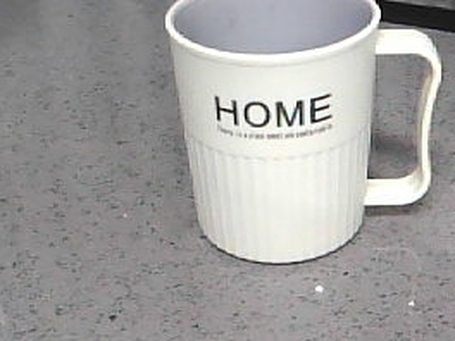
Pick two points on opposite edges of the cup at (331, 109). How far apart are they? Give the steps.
True size ≈ 10.5 cm
Edge pixels: (185, 133), (437, 92)
Size in pixels = √((437 - 185)² + (133 - 92)²) = 255 px
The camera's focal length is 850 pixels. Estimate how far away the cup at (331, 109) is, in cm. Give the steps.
Distance from the camera = focal length × true size / size in pixels = 850 × 10.5 / 255 = 35.0 cm
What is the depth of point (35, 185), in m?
0.424
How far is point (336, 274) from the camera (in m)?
0.361
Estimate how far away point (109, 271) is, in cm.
36.7
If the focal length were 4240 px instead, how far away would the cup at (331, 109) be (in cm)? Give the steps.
Distance from the camera = focal length × true size / size in pixels = 4240 × 10.5 / 255 = 174.6 cm
